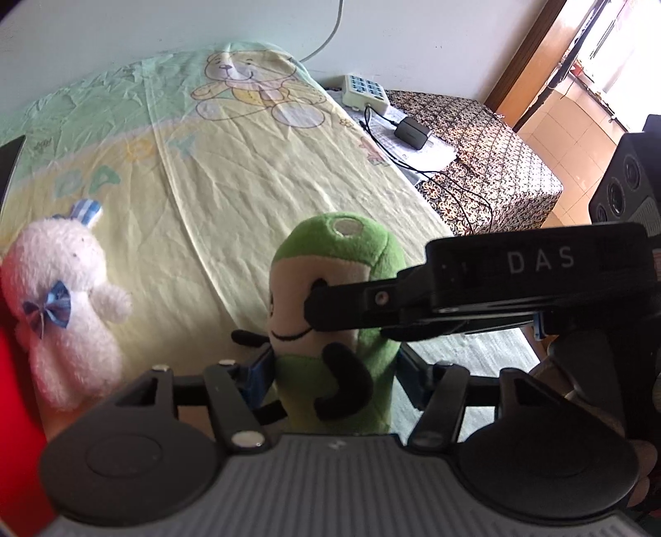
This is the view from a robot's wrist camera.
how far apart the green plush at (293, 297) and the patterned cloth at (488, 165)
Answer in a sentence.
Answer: The distance of the green plush at (293, 297) from the patterned cloth at (488, 165) is about 71.9 centimeters.
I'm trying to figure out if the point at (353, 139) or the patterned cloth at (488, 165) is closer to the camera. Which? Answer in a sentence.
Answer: Comparing the point at (353, 139) with the patterned cloth at (488, 165), the nearer to the camera is the point at (353, 139).
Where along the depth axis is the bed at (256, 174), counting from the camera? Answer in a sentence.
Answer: The depth of the bed at (256, 174) is 26.3 centimeters.
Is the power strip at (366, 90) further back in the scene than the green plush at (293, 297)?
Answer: yes
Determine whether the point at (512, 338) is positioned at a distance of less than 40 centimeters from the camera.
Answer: yes
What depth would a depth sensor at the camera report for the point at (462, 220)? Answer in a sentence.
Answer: Measured from the camera, the point at (462, 220) is 51.9 centimeters away.
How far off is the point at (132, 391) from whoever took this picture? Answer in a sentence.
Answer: The depth at the point at (132, 391) is 7.2 centimeters.
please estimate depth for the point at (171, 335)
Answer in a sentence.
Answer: In camera coordinates, the point at (171, 335) has a depth of 17.5 centimeters.
